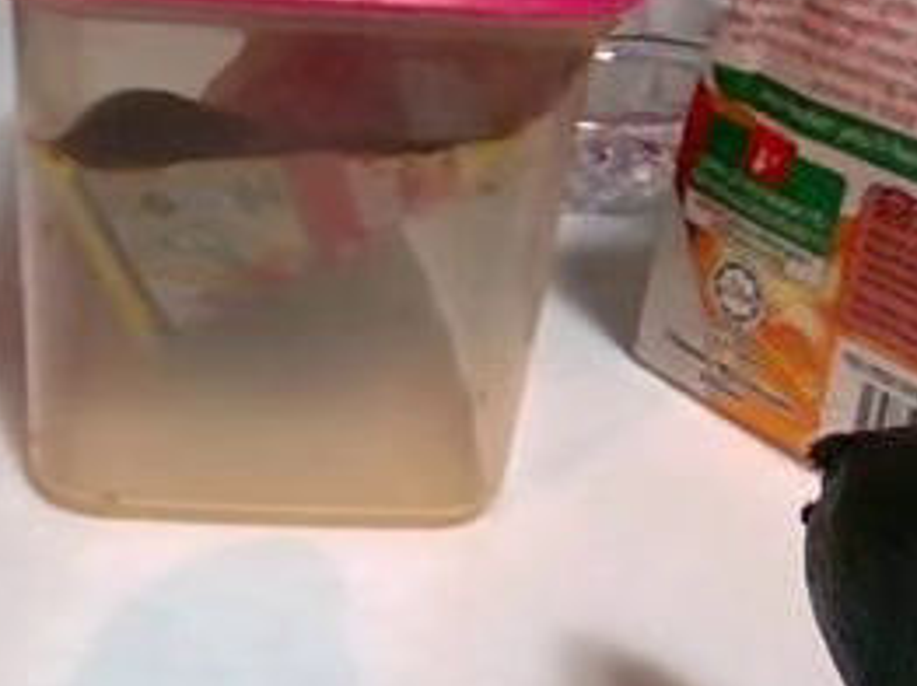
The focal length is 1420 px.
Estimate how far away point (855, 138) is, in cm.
15.3
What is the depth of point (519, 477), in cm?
16.9
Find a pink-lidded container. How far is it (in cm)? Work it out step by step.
Location: (309, 12)
Opposite edges: (23, 143), (568, 161)
Span in the image = sqrt((568 - 23)^2 + (161 - 143)^2) = 545 px
True span: about 5.4 cm
Depth = focal length * true span / span in the image = 1420 * 5.4 / 545 = 14.1 cm
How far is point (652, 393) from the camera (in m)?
0.187
